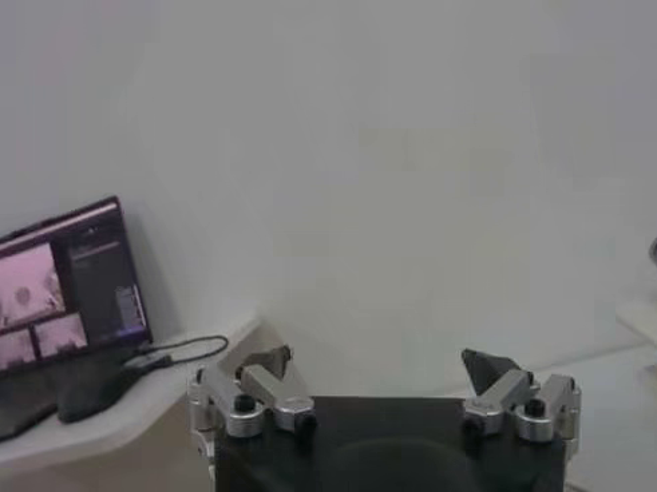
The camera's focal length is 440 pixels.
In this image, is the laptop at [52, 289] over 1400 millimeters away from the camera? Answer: No.
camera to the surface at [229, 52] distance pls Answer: The distance from the camera to the surface at [229, 52] is 691 millimeters.
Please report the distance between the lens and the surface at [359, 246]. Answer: The estimated depth of the surface at [359, 246] from the camera is 686 millimeters.
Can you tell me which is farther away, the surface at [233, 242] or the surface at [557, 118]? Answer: Of the surface at [233, 242] and the surface at [557, 118], the one sitting further away is the surface at [233, 242].
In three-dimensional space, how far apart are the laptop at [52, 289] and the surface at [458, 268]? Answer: The estimated distance from the surface at [458, 268] to the laptop at [52, 289] is 684 millimeters.
